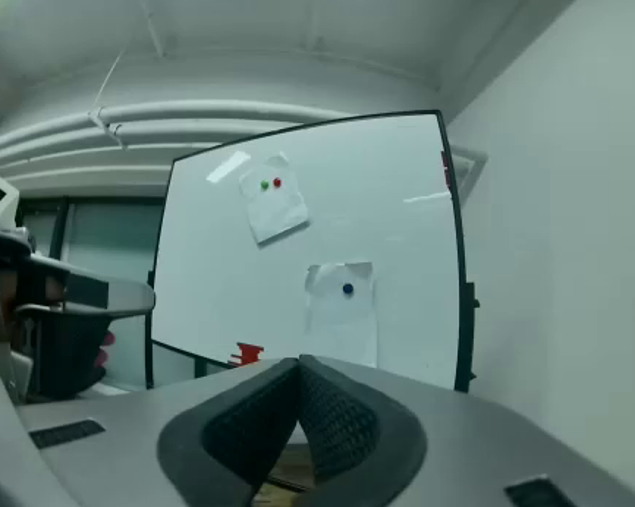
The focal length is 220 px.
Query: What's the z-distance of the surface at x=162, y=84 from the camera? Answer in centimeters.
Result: I'd estimate 147.7 centimeters.
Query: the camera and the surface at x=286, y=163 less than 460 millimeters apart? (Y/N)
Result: N
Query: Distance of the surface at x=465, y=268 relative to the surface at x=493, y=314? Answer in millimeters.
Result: About 1070 millimeters, straight-line.
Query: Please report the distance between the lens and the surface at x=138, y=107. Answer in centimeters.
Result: It's 89.2 centimeters away.
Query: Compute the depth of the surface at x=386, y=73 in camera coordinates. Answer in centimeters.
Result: I'd say 188.6 centimeters.
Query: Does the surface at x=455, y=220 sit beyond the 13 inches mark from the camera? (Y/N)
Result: Y
